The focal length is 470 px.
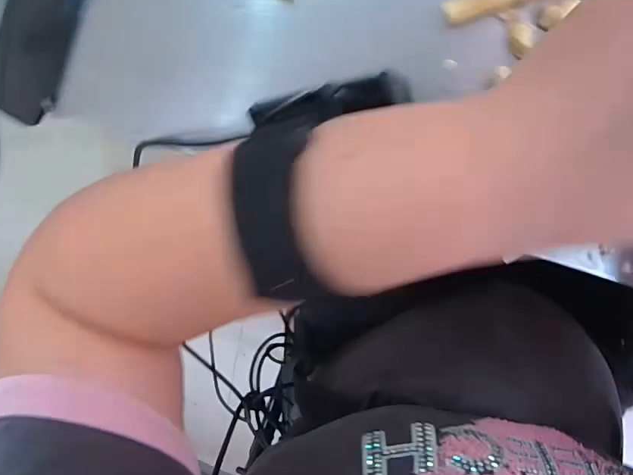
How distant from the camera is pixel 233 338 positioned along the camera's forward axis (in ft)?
3.558

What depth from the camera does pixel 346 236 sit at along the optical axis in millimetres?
128

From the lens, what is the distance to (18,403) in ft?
0.452

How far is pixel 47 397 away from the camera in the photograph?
0.445 ft
